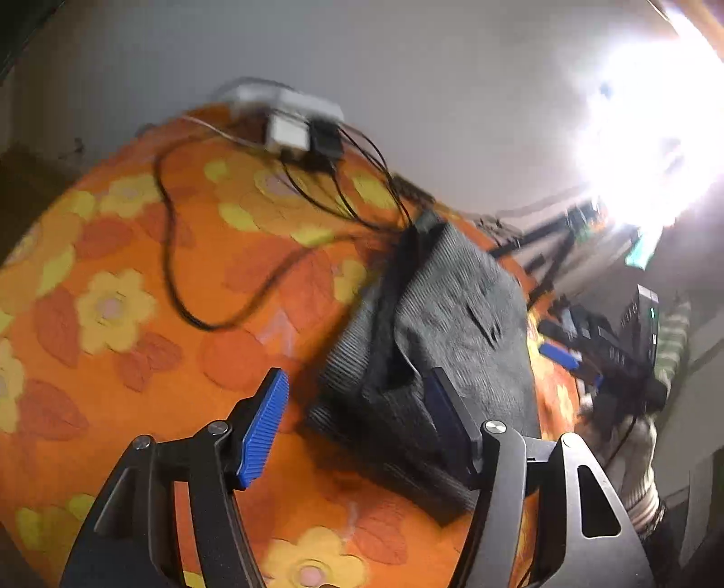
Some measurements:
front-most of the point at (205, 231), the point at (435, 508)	point at (435, 508)
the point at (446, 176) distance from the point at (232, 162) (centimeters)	32.3
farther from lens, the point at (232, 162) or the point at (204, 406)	point at (232, 162)
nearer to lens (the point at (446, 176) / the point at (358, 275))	point at (358, 275)
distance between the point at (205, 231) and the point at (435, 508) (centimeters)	28.2
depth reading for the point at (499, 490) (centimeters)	4.5
